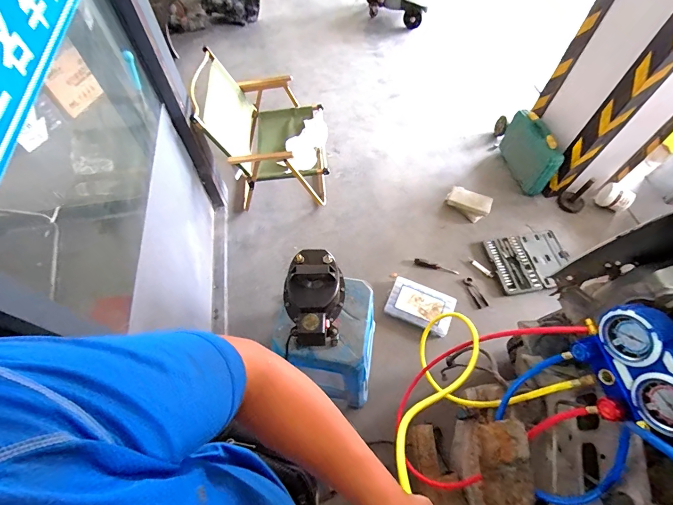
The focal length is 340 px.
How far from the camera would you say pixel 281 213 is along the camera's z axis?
1.80 m

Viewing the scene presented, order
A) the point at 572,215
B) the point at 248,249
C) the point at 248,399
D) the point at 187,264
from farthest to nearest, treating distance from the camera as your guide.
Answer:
the point at 572,215, the point at 248,249, the point at 187,264, the point at 248,399

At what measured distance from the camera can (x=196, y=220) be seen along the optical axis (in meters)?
1.44

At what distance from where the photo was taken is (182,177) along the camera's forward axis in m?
1.37

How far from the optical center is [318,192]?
71.88 inches

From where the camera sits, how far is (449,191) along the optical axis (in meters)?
1.90

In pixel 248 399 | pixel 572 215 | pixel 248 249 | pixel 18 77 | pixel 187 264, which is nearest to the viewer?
pixel 248 399

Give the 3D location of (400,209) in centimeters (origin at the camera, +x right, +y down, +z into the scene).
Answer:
(35.9, -24.0, 190.6)

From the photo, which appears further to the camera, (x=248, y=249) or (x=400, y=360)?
(x=248, y=249)

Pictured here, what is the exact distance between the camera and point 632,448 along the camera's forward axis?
50.0 centimetres

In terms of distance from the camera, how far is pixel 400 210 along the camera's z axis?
6.254ft

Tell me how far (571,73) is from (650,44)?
0.37m

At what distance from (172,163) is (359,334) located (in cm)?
95.2

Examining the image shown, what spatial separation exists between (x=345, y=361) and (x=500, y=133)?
1.91 m

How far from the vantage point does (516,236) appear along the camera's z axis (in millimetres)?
1740

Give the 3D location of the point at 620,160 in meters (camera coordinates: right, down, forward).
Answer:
(1.457, -0.471, 1.742)

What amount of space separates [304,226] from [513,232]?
1069mm

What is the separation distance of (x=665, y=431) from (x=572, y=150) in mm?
1611

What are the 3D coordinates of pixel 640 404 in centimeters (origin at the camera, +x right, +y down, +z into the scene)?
(41.4, 20.7, 46.2)

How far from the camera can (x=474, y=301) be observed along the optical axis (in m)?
1.58

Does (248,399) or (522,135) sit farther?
(522,135)

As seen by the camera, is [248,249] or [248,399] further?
[248,249]

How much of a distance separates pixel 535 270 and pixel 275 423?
1.68m
